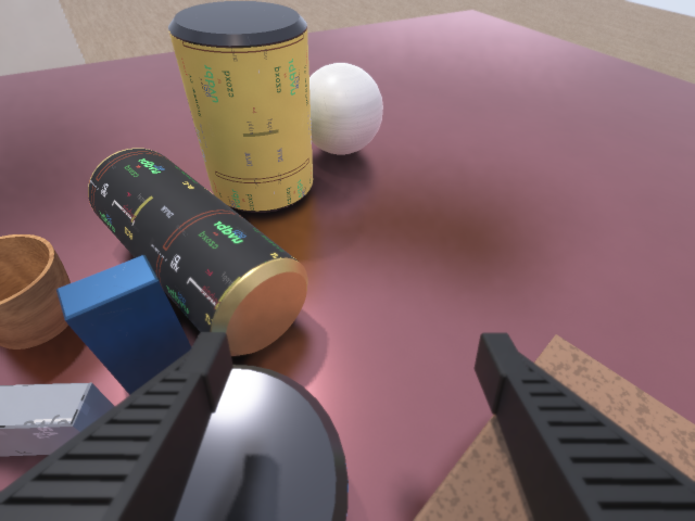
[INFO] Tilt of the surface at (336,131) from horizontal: 88 deg
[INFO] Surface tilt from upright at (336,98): 39 deg
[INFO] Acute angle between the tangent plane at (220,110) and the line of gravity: 0 deg
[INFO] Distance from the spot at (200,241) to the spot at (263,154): 8 cm
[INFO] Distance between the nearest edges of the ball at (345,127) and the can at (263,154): 1 cm
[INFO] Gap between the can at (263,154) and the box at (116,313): 10 cm
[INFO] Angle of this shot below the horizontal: 46 deg
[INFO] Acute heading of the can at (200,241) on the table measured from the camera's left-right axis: 44 deg
